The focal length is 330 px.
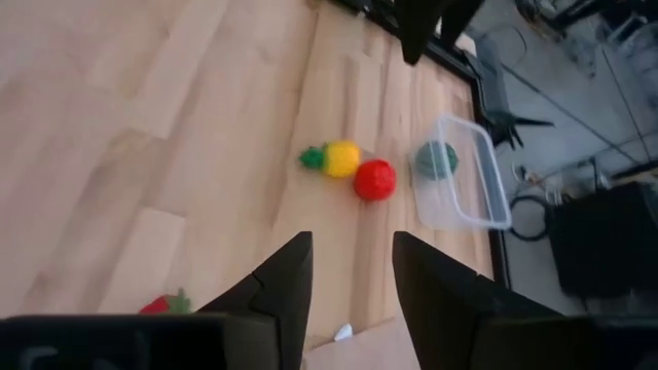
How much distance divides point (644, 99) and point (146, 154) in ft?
20.92

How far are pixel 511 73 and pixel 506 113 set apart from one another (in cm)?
317.9

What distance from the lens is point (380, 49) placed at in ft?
2.11

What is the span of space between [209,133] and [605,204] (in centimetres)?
263.0

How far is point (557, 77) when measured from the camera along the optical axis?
3958 mm

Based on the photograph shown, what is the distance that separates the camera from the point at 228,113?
41.8cm

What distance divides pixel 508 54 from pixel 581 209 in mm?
2000

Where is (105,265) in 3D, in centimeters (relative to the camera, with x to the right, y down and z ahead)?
(-20.0, 7.0, 29.6)

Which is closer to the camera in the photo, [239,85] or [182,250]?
[182,250]

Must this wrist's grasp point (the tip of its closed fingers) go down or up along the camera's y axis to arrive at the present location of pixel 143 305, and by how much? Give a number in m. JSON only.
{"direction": "down", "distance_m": 0.089}

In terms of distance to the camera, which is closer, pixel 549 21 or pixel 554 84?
pixel 554 84

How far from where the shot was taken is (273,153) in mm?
430

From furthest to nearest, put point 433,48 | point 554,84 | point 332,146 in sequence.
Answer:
1. point 554,84
2. point 433,48
3. point 332,146

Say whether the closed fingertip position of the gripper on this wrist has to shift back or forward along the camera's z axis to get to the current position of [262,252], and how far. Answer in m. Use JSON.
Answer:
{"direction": "forward", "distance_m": 0.267}

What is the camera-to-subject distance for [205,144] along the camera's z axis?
1.267 ft

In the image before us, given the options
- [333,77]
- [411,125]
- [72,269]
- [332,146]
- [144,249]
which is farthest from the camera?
[411,125]

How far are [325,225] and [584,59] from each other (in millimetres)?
5837

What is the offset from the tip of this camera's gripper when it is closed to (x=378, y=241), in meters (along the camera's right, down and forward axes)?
(0.062, 0.056, 0.357)

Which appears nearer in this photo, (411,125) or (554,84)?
(411,125)

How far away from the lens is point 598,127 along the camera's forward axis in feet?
12.65

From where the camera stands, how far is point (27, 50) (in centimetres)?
32.7

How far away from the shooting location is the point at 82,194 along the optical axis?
30.6 centimetres

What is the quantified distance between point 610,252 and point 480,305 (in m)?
2.66

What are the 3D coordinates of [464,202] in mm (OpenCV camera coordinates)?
(244, 26, 589)

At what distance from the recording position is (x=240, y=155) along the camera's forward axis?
40.4cm

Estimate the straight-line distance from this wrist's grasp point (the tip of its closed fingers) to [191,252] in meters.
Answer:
0.28

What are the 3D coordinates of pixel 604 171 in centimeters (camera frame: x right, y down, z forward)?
(269.8, -16.7, 319.2)
